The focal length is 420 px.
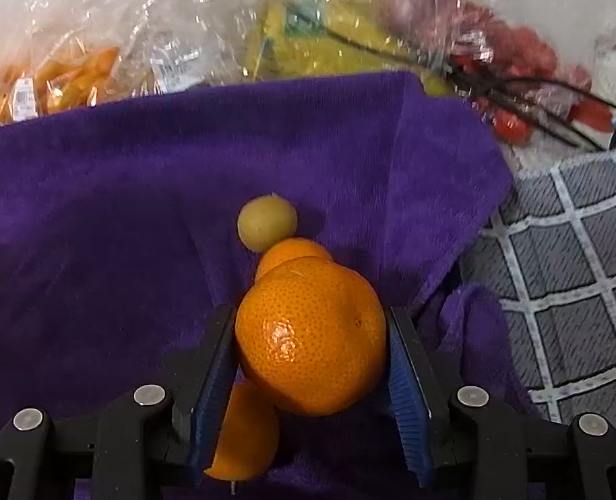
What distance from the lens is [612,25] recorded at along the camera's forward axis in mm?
244

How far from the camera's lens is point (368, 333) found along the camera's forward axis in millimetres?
102

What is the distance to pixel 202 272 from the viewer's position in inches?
7.00

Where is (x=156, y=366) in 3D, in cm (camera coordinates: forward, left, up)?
(15.5, 6.1, -4.8)

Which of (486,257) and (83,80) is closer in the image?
(486,257)

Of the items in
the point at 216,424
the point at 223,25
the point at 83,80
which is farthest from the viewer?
the point at 83,80

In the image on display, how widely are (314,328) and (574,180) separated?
0.528 ft

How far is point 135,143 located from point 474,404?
0.225 m

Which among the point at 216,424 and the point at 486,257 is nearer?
the point at 216,424

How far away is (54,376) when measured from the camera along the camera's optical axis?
15.5cm

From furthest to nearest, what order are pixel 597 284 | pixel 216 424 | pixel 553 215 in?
pixel 553 215, pixel 597 284, pixel 216 424

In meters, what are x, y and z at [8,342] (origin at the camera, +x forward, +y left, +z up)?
(0.166, 0.149, -0.050)

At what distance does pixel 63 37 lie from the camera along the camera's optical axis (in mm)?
258

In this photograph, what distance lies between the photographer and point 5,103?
0.938 ft

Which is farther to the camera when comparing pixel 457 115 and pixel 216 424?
pixel 457 115

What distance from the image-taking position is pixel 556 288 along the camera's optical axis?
15.4 cm

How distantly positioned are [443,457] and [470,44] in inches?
8.73

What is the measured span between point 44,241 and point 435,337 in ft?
0.679

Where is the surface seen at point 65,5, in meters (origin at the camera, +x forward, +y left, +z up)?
(0.243, 0.193, 0.186)

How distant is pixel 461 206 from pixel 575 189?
3.17 inches

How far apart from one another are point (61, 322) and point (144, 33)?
0.654 ft

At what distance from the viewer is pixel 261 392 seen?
10.3cm

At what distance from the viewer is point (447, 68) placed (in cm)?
20.8
